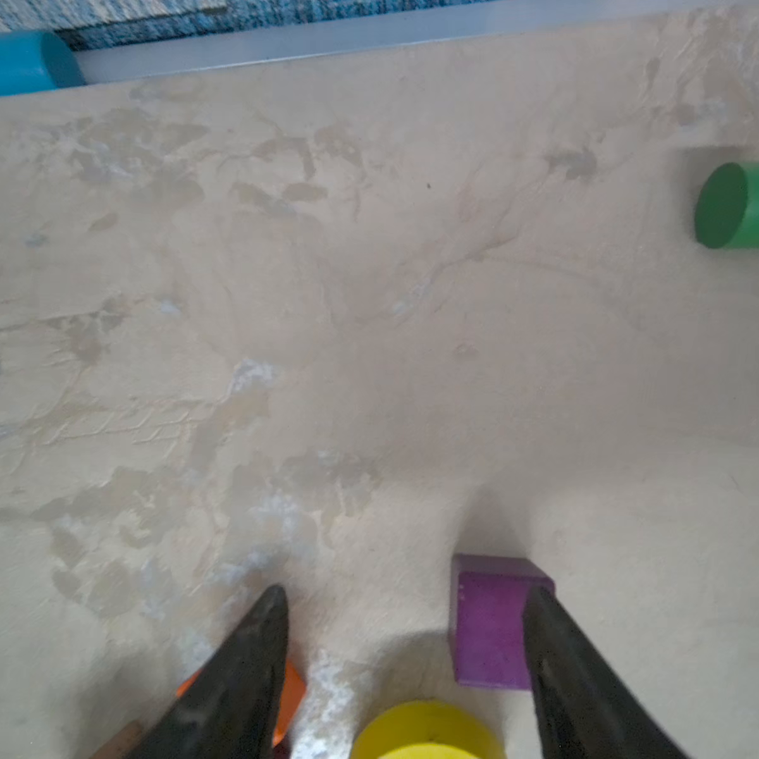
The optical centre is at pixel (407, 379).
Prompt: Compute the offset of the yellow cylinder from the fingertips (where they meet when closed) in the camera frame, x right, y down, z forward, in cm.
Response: (0.4, 5.1, 3.7)

